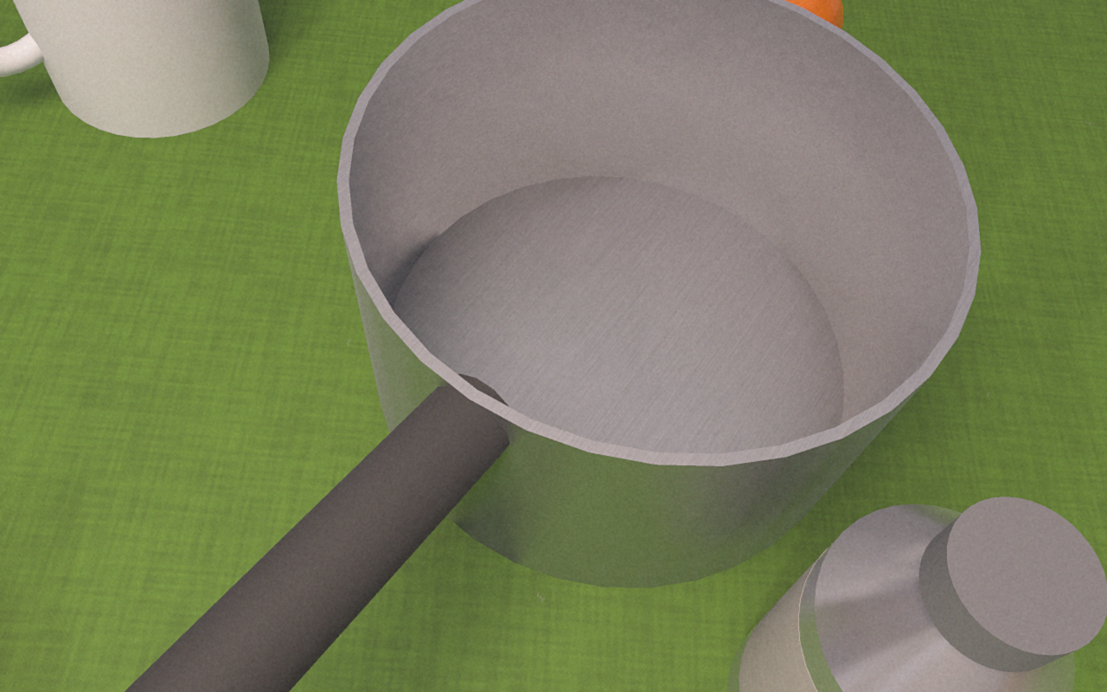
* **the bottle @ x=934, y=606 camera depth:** 183 mm
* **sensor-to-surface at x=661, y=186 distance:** 374 mm
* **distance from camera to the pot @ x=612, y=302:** 343 mm
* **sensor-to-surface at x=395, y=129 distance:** 287 mm
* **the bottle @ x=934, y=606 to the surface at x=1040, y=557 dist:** 21 mm
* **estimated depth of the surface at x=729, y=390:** 328 mm
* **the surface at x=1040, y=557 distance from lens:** 179 mm
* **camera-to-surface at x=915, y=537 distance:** 201 mm
